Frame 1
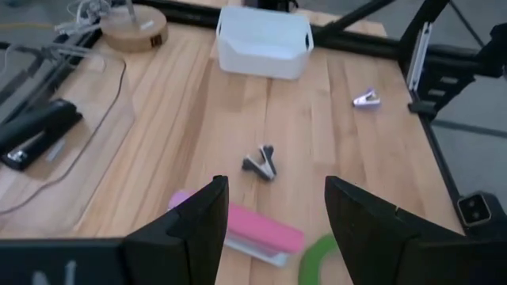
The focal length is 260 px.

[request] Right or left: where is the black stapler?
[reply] left
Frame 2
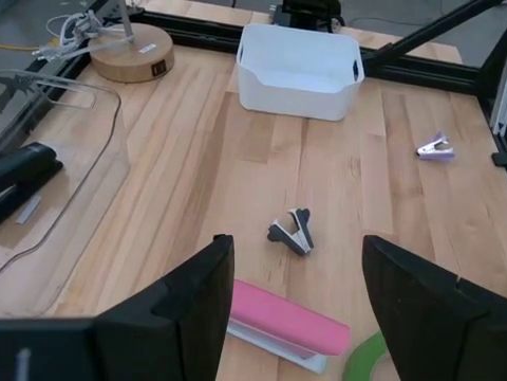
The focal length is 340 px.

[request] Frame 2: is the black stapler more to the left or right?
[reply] left
